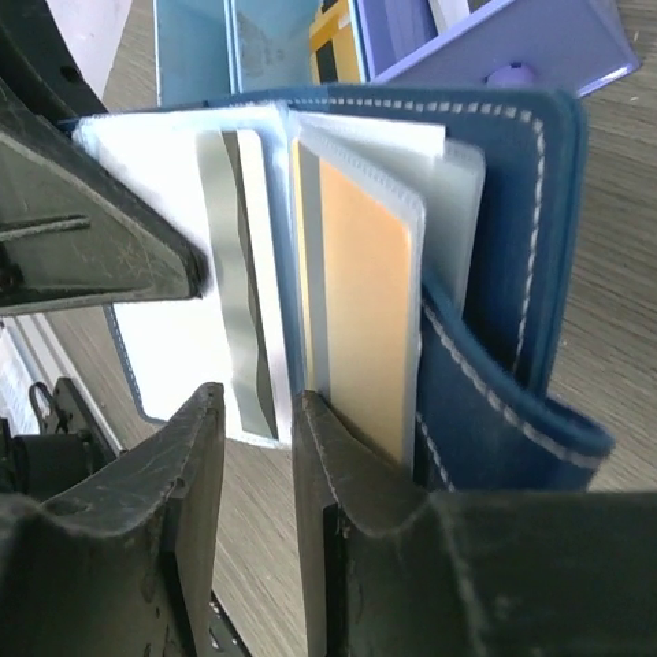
L/R of the orange-gold credit card near x=360, y=218 w.r.t. gripper ... Right
